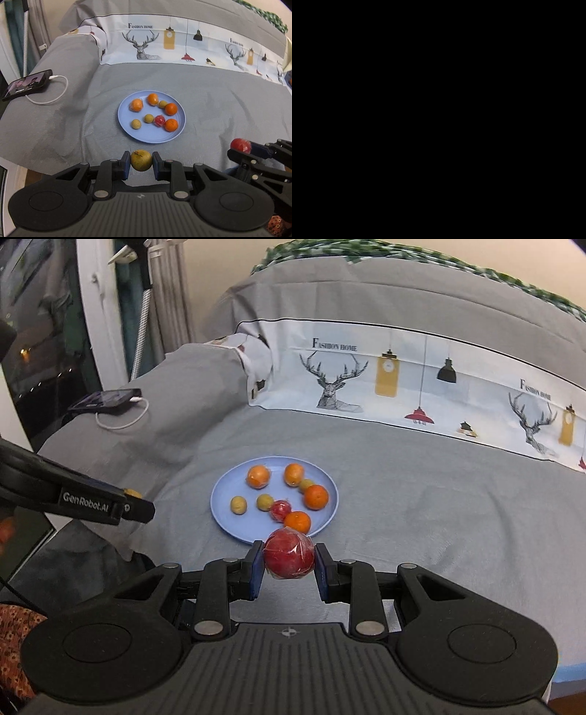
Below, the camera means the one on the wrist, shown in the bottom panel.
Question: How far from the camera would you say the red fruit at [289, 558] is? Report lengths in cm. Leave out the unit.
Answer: 12.7

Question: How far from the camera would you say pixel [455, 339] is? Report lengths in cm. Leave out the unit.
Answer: 56.0

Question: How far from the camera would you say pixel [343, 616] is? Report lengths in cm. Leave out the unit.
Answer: 29.5

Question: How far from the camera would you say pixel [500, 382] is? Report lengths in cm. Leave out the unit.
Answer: 55.3

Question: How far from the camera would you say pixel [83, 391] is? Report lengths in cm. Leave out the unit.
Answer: 169.5

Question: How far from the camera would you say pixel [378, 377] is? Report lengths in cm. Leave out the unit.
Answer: 69.0

